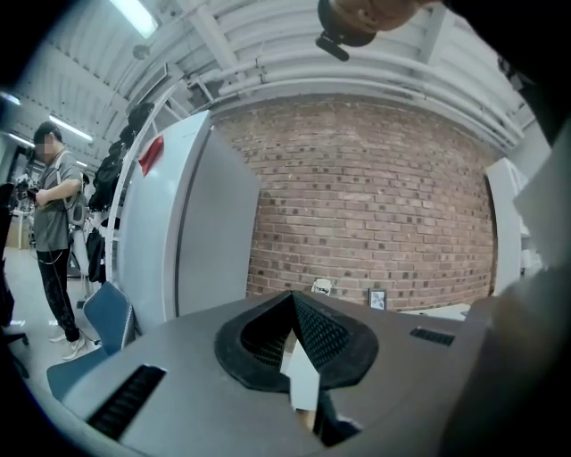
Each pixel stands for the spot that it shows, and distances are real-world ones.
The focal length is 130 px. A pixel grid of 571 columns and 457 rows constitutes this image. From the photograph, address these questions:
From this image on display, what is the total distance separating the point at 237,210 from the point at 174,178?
33.0cm

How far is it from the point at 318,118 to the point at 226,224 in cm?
106.0

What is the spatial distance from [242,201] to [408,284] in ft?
3.49

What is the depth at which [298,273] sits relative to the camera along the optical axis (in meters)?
0.77

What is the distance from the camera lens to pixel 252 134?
1.00 metres

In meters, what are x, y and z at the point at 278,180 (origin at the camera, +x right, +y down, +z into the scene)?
(-0.065, -0.314, 0.879)

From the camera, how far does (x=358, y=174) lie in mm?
773

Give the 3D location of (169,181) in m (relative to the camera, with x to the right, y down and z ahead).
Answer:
(-0.337, -0.130, 0.299)

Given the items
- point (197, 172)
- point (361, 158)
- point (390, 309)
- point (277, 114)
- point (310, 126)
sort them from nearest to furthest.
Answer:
1. point (197, 172)
2. point (390, 309)
3. point (361, 158)
4. point (310, 126)
5. point (277, 114)

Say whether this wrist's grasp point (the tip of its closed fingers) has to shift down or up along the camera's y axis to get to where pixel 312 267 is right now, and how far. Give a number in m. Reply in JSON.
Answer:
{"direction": "down", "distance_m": 0.181}

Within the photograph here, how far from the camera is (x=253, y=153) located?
0.96 meters

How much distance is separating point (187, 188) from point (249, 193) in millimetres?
388

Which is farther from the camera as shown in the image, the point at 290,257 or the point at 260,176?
the point at 260,176

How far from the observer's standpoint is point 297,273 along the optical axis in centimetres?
77.1

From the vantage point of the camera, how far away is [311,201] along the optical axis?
2.667 feet

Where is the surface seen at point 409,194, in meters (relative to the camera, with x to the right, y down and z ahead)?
(0.778, -0.214, 0.685)

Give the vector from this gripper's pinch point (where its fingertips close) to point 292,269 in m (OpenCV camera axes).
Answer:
(0.014, 0.197, 0.671)

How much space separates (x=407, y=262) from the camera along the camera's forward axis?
25.14 inches

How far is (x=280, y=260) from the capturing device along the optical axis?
80.4 cm

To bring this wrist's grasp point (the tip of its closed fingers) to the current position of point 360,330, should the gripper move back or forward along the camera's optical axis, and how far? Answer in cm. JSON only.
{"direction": "back", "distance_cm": 5.8}

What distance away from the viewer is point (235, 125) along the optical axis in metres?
1.08

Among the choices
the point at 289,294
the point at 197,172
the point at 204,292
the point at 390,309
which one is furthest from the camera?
the point at 390,309

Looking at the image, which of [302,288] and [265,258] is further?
[265,258]

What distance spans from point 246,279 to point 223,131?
1369 millimetres

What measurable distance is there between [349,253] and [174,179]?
83.9 cm

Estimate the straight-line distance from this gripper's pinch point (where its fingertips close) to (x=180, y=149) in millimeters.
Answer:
488

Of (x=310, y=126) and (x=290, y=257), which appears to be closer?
(x=290, y=257)
